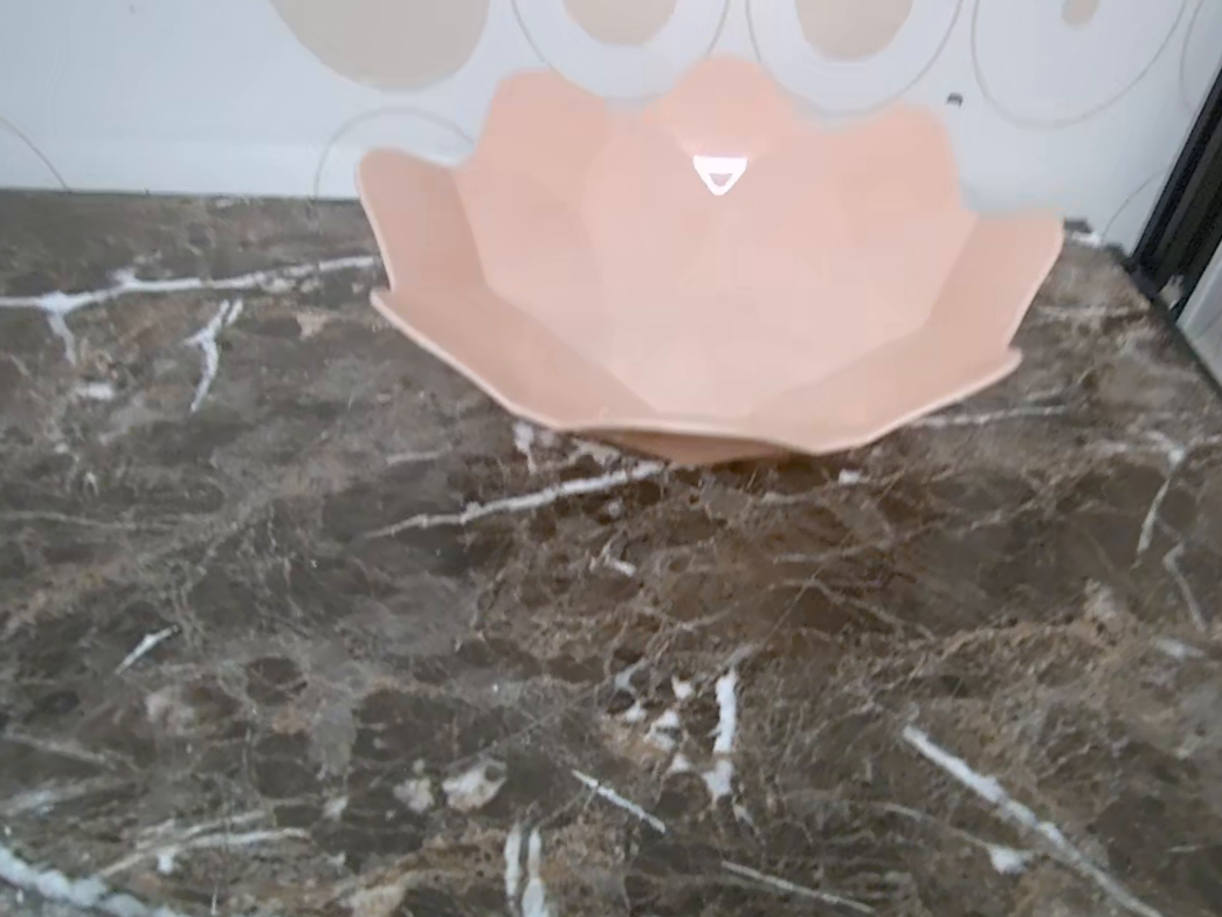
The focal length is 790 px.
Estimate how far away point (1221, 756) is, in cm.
23.4
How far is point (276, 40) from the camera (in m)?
0.37
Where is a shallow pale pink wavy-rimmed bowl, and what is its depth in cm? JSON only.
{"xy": [705, 280], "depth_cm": 35.7}
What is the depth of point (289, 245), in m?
0.37
